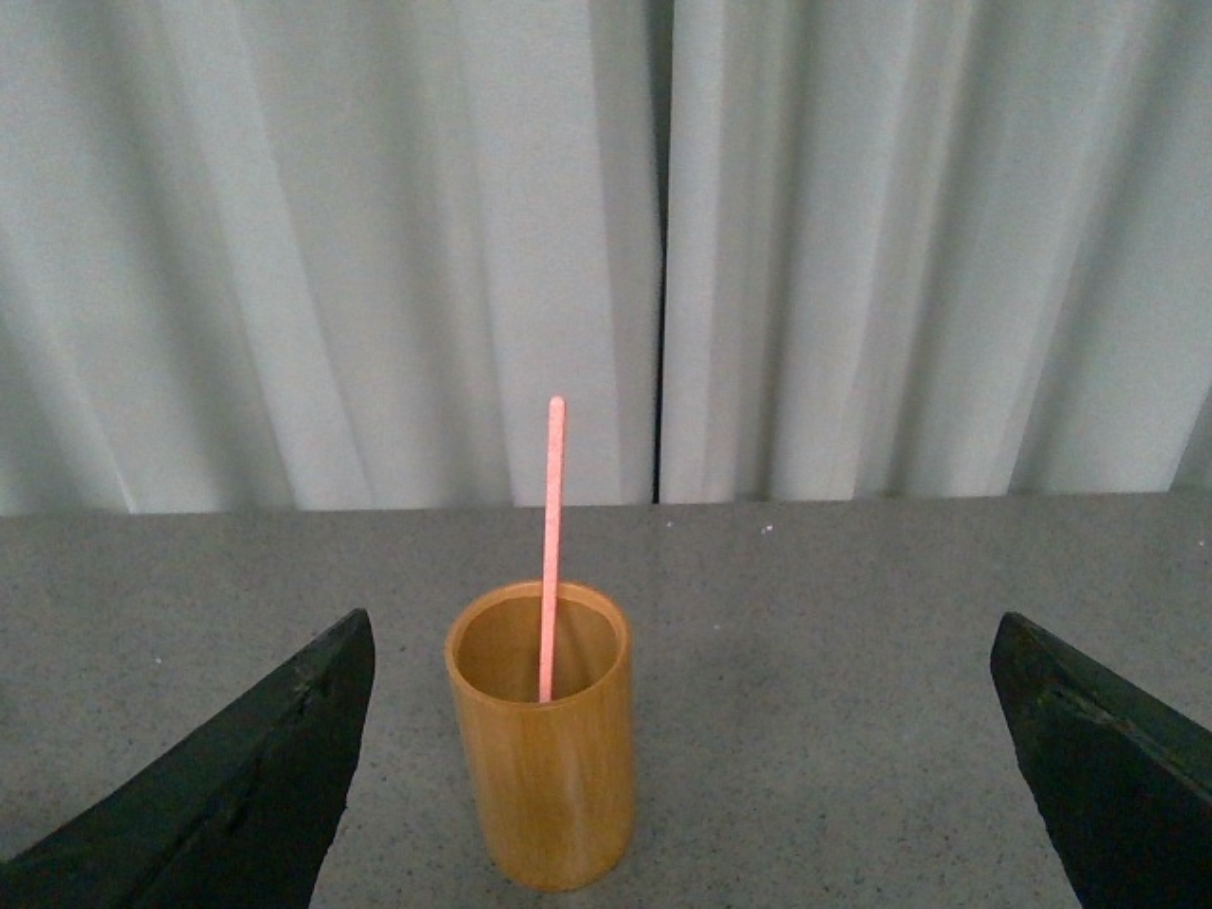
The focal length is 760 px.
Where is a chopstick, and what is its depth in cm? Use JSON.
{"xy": [552, 529], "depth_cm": 35.8}
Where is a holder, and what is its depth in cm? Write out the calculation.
Pixel: (544, 756)
Edges: (462, 737), (631, 734)
Span in the image = √((631 - 462)² + (737 - 734)²) = 169 px
Actual span ≈ 7.4 cm
Distance from the camera = focal length · actual span / span in the image = 760 · 7.4 / 169 = 33.3 cm
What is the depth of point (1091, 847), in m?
0.082
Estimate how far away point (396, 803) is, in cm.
40.6
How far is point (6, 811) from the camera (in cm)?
40.9
